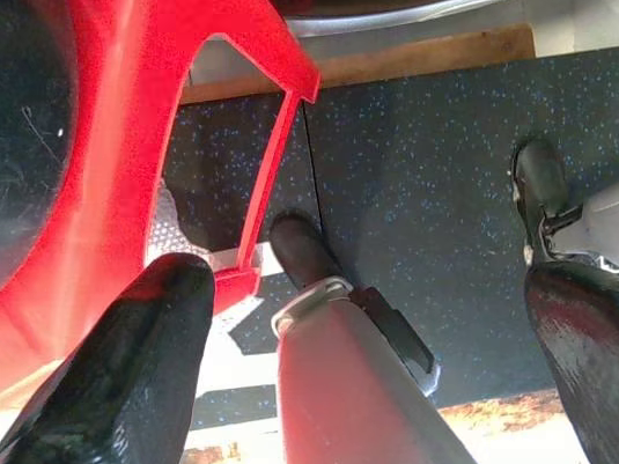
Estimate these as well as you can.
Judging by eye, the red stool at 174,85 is 25.2 centimetres from the camera.
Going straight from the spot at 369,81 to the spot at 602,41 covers 40.2 centimetres.
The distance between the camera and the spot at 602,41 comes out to 74.2 centimetres.
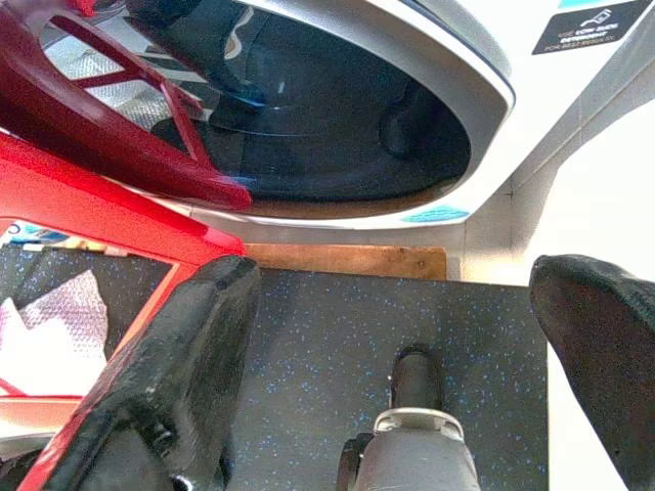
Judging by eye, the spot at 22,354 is 68.7 centimetres from the camera.
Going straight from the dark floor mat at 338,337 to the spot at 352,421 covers 12.5 centimetres.
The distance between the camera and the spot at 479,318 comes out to 60.7 centimetres.
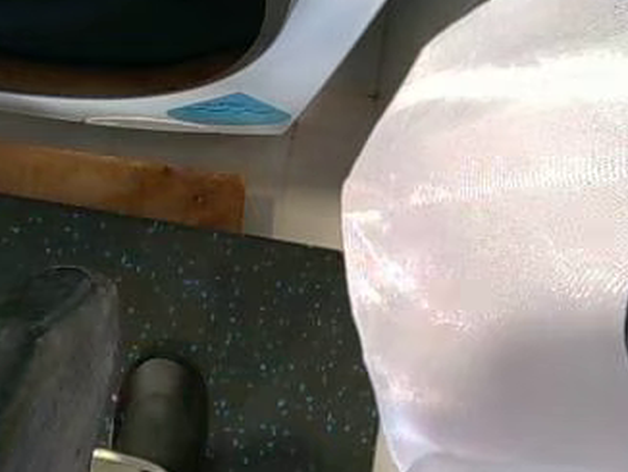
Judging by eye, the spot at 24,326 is 7.3 centimetres from the camera.
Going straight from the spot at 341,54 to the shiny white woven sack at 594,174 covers 31.5 centimetres.
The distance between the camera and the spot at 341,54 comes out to 47.6 centimetres.
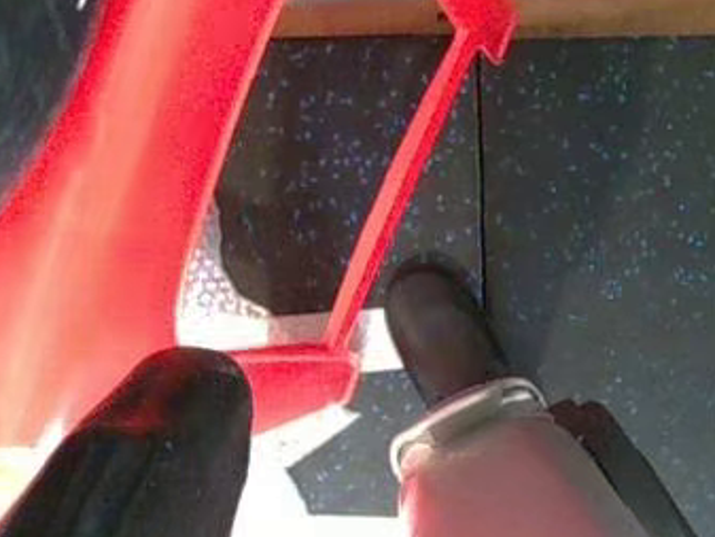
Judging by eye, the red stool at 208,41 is 22.6 centimetres from the camera.
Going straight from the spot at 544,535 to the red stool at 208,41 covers 14.7 centimetres.
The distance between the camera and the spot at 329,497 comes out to 67.6 centimetres.
